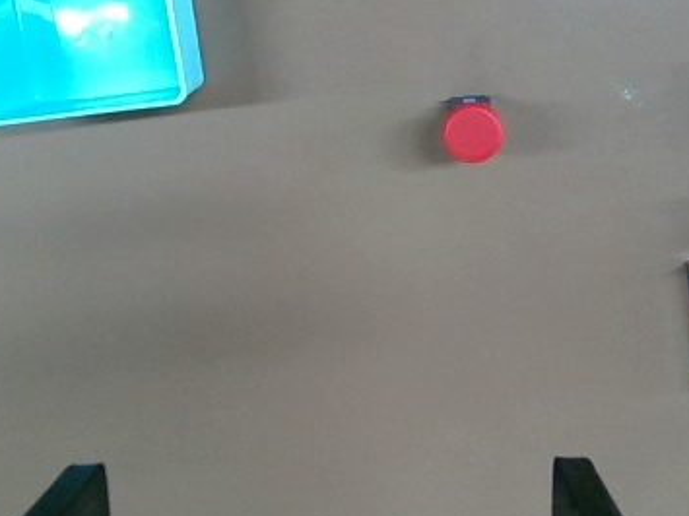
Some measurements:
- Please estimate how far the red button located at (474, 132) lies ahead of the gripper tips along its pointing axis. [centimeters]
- 32.6 centimeters
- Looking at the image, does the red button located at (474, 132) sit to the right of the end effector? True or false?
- True
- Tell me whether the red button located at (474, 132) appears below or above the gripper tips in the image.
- Above
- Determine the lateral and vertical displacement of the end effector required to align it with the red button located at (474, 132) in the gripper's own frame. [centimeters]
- 6.9 centimeters right, 7.4 centimeters up
